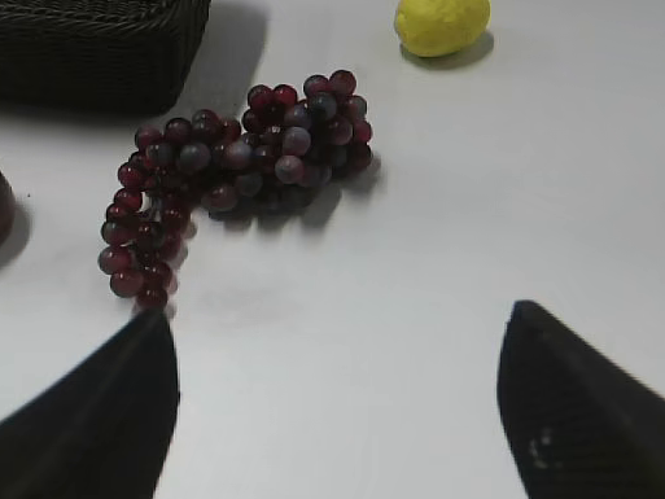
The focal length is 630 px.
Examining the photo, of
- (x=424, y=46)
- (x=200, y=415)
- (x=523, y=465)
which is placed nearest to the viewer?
(x=523, y=465)

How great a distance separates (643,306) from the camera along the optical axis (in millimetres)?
371

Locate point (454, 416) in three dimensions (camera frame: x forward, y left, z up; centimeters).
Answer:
(33.5, -6.4, -8.7)

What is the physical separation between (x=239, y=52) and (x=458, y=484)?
0.38 m

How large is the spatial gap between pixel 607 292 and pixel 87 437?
353mm

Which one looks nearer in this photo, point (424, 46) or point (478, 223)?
point (478, 223)

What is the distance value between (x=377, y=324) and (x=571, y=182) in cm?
17.5

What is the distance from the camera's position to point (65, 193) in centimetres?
44.3

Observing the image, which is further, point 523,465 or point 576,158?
point 576,158

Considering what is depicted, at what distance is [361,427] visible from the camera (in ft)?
1.09

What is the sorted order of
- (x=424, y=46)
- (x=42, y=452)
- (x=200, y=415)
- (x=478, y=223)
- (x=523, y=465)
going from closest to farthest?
(x=42, y=452)
(x=523, y=465)
(x=200, y=415)
(x=478, y=223)
(x=424, y=46)

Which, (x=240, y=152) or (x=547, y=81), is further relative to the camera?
(x=547, y=81)

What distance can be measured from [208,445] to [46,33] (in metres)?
0.28

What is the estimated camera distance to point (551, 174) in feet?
1.43

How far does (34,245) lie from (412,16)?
0.32 metres

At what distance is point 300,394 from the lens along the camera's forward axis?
1.133 ft

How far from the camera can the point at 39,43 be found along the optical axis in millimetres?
419

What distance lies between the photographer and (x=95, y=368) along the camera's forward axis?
9.5 centimetres

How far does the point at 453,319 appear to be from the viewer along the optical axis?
0.37 meters

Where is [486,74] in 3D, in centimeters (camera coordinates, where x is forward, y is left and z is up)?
(50.3, -12.4, 14.0)

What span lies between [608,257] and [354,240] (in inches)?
6.22

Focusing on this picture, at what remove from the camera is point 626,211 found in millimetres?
414

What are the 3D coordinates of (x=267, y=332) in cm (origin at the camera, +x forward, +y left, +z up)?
(36.9, 3.7, -4.8)
